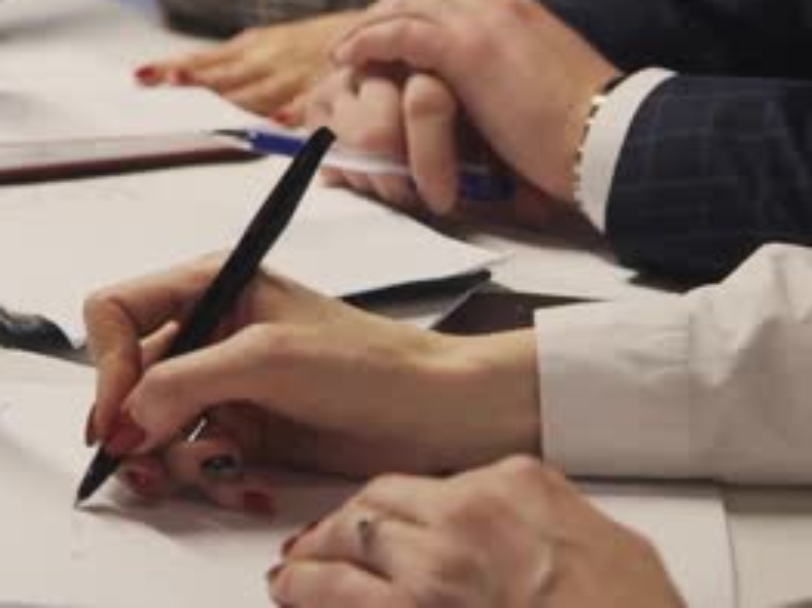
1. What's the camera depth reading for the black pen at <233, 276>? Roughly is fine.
1.1 meters.
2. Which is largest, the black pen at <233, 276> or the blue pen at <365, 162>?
The black pen.
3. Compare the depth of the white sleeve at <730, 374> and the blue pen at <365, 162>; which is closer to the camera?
The white sleeve.
